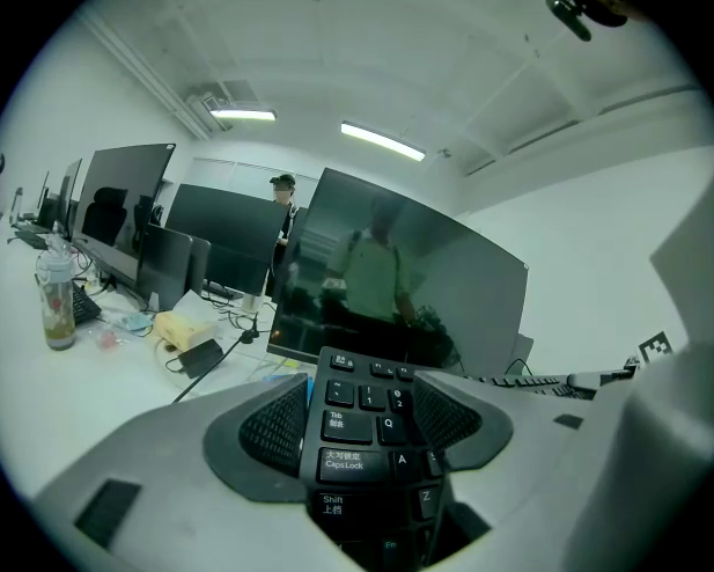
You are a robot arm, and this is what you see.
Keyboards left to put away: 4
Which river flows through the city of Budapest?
The Danube
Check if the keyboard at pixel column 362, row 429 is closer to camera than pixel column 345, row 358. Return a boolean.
True
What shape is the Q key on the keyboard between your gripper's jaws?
Roughly square
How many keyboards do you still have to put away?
4 keyboards
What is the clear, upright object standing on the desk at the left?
A bottle
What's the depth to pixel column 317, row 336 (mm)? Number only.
292
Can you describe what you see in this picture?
I see my gripper's jaws around a black keyboard in a white office, with dark monitors, cables and a bottle on a desk and a person in a cap in the background.
